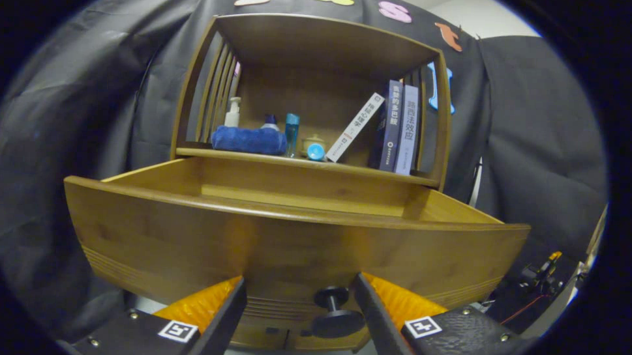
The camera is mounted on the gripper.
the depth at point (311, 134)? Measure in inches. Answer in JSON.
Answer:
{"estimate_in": 28.2}
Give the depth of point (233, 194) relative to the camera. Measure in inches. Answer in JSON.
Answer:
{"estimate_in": 17.3}
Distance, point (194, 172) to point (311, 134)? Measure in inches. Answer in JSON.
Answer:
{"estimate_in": 16.9}
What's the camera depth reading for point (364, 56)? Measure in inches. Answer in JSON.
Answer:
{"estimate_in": 20.7}
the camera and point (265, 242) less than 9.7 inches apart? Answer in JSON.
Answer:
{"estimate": true}
